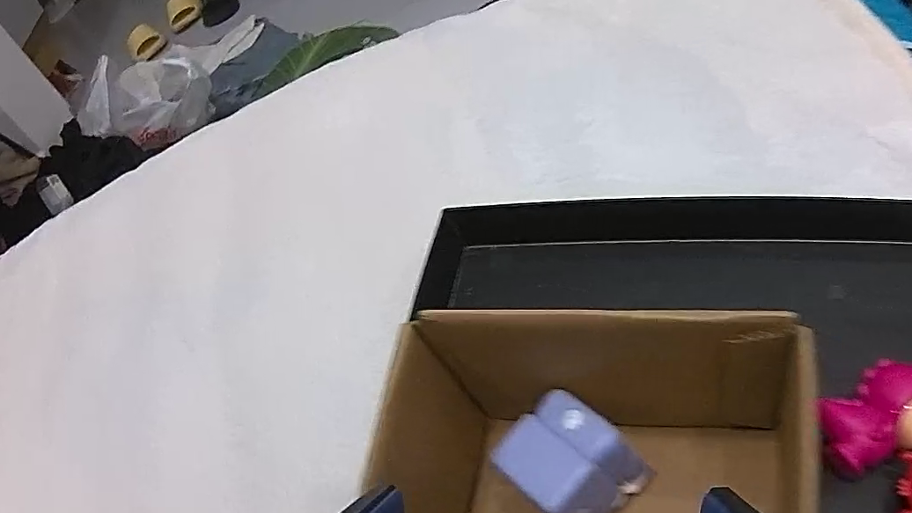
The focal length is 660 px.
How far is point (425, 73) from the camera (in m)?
0.486
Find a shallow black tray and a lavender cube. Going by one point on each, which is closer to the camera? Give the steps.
Shallow black tray: pixel (886, 281), depth ≈ 32.5 cm
Lavender cube: pixel (563, 483), depth ≈ 25.9 cm
Comparison: 25.9 < 32.5
Closer: lavender cube
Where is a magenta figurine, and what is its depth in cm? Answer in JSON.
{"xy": [900, 396], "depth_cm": 26.6}
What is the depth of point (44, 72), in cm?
140.0
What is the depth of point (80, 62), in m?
1.631
